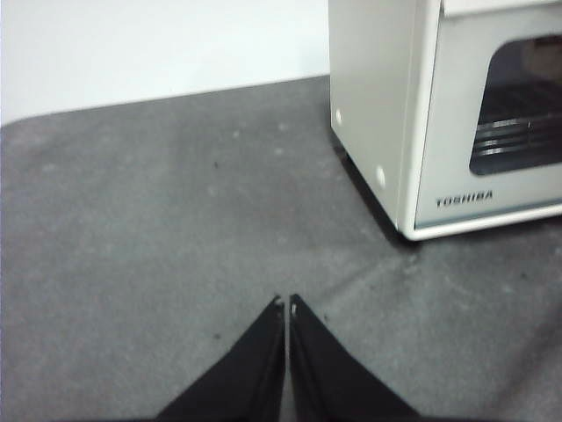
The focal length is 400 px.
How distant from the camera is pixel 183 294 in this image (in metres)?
0.298

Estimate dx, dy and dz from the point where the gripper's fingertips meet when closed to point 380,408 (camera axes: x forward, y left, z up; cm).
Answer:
(-5.7, -1.4, -0.3)

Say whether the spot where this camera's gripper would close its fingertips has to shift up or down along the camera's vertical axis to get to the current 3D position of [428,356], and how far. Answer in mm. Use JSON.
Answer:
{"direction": "down", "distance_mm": 56}

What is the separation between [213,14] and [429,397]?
60.2cm

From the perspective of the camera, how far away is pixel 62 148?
21.26 inches

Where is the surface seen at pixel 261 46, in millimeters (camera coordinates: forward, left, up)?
(660, 44, 273)

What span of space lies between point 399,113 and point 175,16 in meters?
0.494

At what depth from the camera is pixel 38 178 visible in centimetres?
47.4

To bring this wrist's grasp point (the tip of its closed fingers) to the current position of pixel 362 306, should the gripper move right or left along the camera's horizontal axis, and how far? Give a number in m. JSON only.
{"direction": "right", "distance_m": 0.050}

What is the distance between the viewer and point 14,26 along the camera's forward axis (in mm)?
578

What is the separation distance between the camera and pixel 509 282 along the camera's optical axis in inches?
10.96

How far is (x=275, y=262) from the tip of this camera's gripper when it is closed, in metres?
0.194

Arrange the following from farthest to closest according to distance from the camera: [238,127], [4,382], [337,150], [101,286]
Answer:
[238,127]
[337,150]
[101,286]
[4,382]

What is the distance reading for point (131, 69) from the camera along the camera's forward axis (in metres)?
0.642

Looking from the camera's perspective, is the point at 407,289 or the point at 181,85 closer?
the point at 407,289

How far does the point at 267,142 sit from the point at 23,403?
0.356 metres

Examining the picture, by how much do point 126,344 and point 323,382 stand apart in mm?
229

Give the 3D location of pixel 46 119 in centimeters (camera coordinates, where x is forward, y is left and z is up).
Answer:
(64.1, 38.5, 14.8)

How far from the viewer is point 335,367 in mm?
78

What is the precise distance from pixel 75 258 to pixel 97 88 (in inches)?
16.07

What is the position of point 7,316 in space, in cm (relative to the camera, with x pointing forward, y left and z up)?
(29.4, 20.7, -7.8)

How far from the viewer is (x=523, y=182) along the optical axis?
0.275 meters

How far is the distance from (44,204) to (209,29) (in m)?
0.372

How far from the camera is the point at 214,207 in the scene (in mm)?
389

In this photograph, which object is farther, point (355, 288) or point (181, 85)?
point (181, 85)

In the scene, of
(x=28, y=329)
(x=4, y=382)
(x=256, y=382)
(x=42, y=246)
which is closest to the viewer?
(x=256, y=382)
